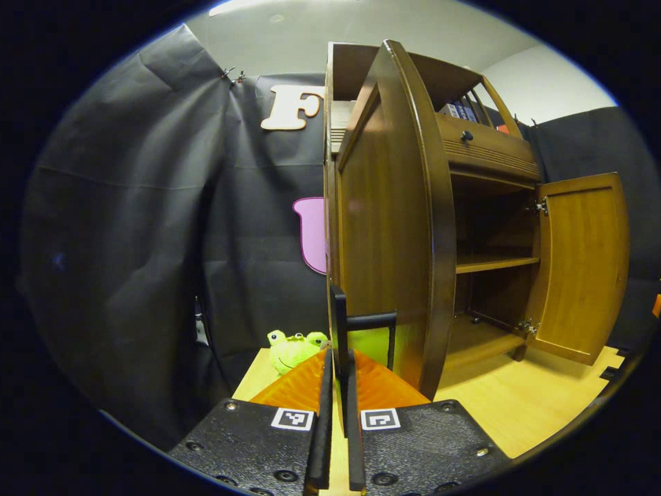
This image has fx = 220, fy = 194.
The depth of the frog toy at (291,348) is 0.446 meters.
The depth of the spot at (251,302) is 0.721 meters.
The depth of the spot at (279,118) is 0.689 meters.
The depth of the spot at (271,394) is 0.080 meters.
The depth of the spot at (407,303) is 0.132 meters.
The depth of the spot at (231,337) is 0.625 meters.
